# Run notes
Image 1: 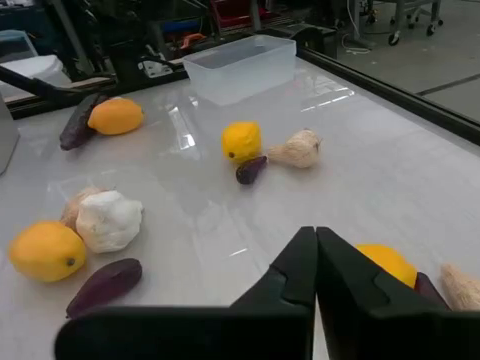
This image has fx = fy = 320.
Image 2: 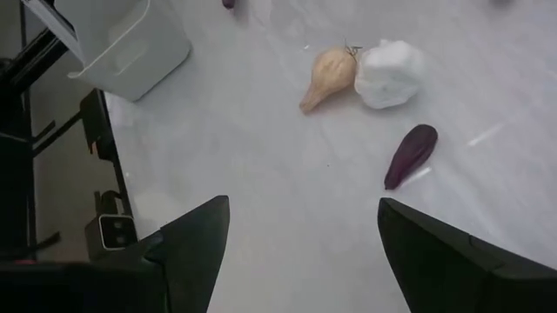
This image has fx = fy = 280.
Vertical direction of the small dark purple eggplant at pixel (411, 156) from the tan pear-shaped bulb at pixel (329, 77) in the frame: down
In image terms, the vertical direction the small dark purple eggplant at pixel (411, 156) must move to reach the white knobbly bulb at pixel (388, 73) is up.
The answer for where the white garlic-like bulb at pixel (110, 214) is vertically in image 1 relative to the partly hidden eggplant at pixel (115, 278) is up.
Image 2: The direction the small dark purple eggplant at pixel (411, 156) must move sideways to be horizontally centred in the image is left.
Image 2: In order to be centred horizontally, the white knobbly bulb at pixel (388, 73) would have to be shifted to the left.
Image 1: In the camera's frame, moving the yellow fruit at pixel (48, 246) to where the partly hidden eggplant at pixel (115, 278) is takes 5.5 cm to the right, 2.5 cm down and 0.2 cm back.
